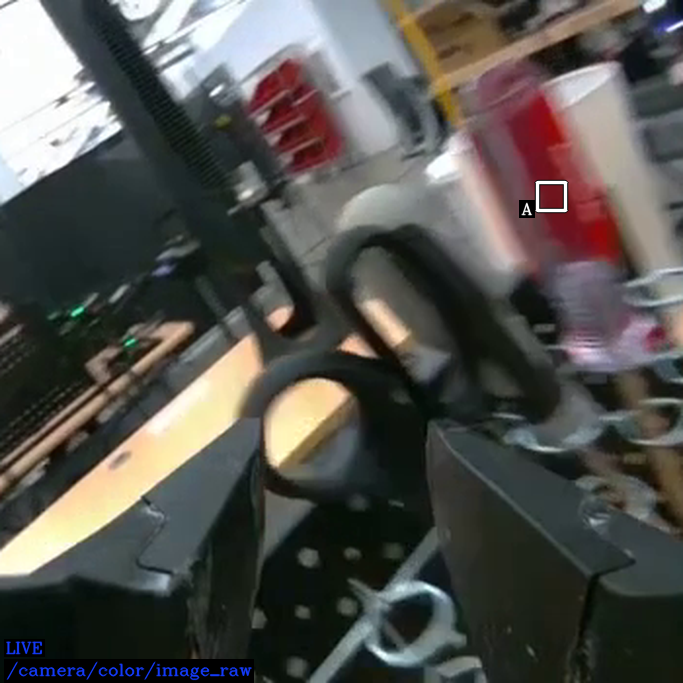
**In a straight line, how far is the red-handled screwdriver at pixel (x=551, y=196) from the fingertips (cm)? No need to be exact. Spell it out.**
Thirteen centimetres.

